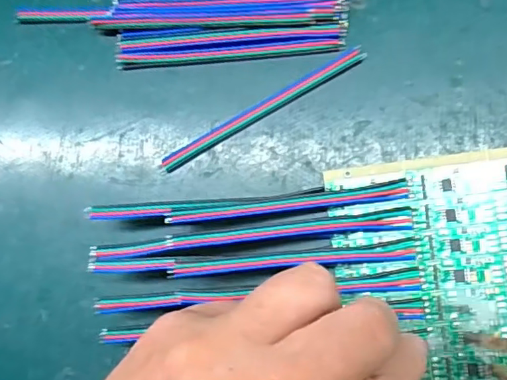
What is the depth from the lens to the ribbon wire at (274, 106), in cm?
22.3
